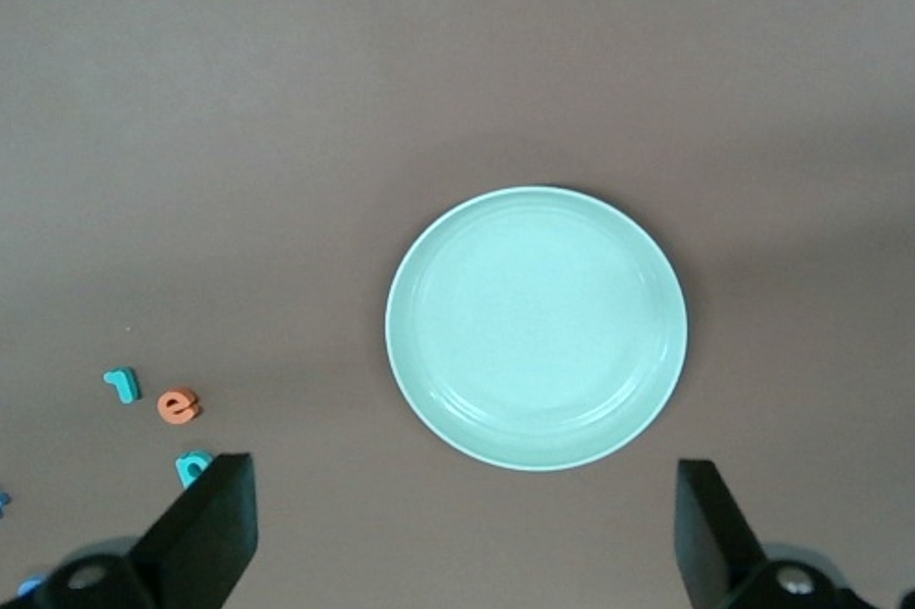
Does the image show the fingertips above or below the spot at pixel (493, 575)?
Above

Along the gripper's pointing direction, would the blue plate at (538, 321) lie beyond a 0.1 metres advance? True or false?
True

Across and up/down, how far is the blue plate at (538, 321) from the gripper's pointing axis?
Right: 0.026 metres, then down: 0.051 metres

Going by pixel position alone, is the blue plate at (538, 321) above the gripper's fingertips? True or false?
True

